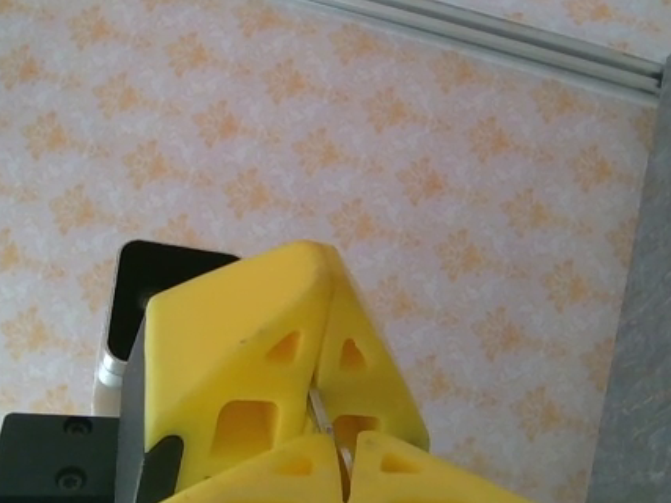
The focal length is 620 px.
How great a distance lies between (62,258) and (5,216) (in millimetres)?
83

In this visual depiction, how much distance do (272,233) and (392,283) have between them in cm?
14.4

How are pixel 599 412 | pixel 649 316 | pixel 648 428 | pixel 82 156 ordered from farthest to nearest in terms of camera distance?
pixel 82 156 > pixel 599 412 > pixel 649 316 > pixel 648 428

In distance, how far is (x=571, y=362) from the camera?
2.169 ft

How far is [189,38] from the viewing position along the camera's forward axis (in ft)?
2.391

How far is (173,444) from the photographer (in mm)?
95

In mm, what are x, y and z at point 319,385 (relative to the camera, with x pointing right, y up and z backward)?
(-3, -22, -102)

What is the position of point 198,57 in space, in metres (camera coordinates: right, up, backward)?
(-0.162, 0.230, -0.725)

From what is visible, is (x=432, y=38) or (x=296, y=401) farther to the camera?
(x=432, y=38)

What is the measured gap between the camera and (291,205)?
2.279 feet

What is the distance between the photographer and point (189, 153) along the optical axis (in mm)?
706

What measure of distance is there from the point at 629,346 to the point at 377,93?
1.263 ft

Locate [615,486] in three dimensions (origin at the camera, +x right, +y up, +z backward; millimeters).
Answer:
(235, -197, -512)

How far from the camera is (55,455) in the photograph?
5.69 inches

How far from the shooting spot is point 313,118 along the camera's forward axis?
0.712m

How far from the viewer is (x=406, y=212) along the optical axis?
0.692 meters

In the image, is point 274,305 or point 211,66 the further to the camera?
point 211,66

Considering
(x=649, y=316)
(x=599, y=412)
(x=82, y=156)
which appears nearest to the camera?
(x=649, y=316)

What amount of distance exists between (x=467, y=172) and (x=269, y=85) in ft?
0.827

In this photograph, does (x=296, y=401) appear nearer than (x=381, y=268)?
Yes

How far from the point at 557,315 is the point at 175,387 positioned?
635mm

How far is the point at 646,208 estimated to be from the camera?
59.2 cm

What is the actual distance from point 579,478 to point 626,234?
270 mm
